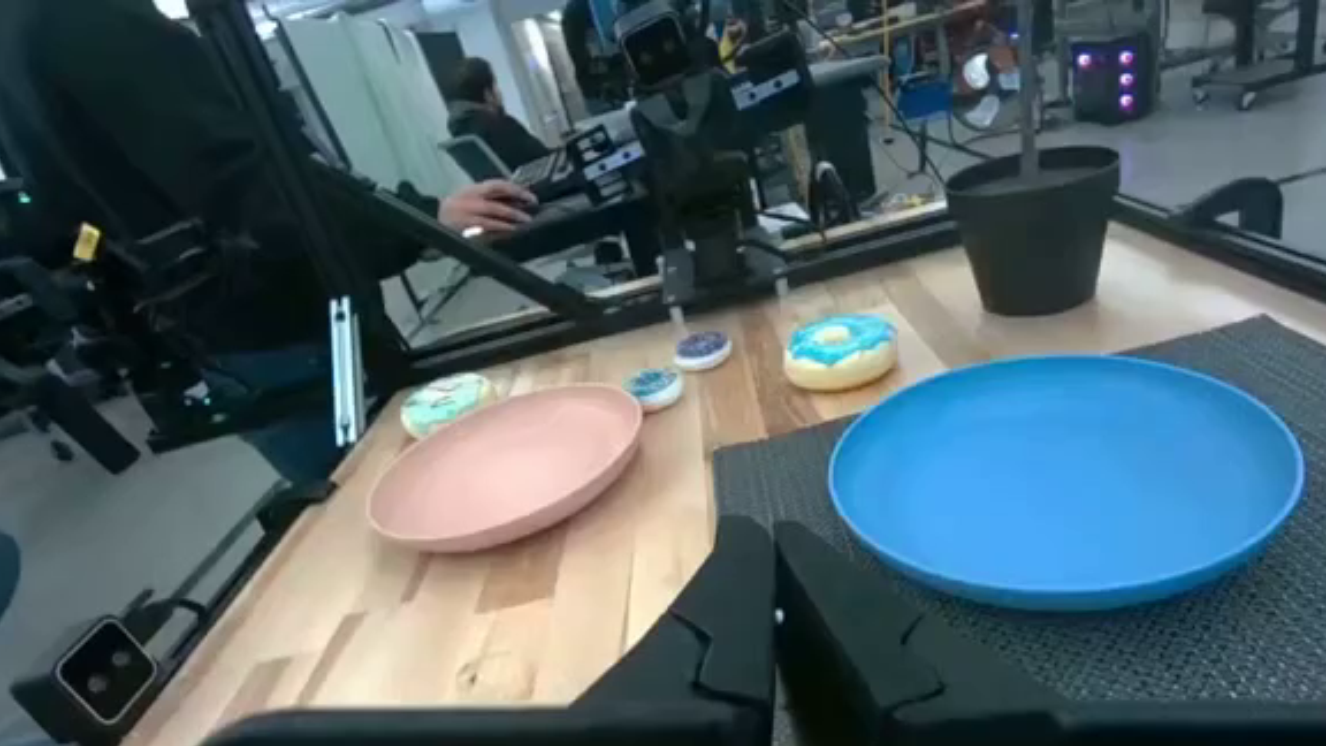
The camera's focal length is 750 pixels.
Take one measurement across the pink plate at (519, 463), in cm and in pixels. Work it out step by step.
Actual size: about 18.4 cm
Edges: (374, 524), (641, 417)
Size in pixels = sqrt((641 - 374)^2 + (524 - 417)^2) = 288 px
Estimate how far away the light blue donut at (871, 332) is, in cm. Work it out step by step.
Actual size: about 7.1 cm
Edges: (793, 356), (883, 320)
Size in pixels = sqrt((883 - 793)^2 + (356 - 320)^2) = 97 px
Distance from the camera = focal length * actual size / size in pixels = 750 * 7.1 / 97 = 54.9 cm
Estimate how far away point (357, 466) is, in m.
0.617
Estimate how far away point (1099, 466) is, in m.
0.362
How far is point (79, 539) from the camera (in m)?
2.373
